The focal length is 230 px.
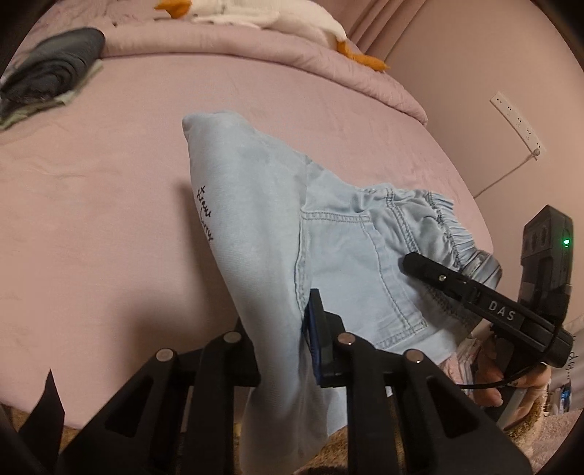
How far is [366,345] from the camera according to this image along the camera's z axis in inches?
2.79

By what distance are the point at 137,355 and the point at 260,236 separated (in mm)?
136

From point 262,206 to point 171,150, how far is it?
0.616 ft

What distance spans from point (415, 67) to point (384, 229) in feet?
5.396

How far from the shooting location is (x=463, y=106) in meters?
0.835

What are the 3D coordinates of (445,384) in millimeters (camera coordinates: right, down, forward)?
(48, 46, 47)

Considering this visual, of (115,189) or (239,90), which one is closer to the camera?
(115,189)

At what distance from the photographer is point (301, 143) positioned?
0.321 metres

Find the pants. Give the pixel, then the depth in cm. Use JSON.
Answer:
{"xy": [263, 234], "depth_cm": 10.9}

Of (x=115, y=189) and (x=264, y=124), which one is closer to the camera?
(x=115, y=189)

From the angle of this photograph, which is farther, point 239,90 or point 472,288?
point 239,90

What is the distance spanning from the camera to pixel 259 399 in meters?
0.081

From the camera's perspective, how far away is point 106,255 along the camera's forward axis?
0.142 m

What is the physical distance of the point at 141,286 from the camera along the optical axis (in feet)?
0.480

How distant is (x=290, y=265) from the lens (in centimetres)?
11.6

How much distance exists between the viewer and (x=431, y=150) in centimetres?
63.0

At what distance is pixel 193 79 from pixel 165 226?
13.13 inches

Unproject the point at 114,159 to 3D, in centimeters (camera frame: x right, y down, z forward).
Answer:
(-20.5, -9.0, 18.3)
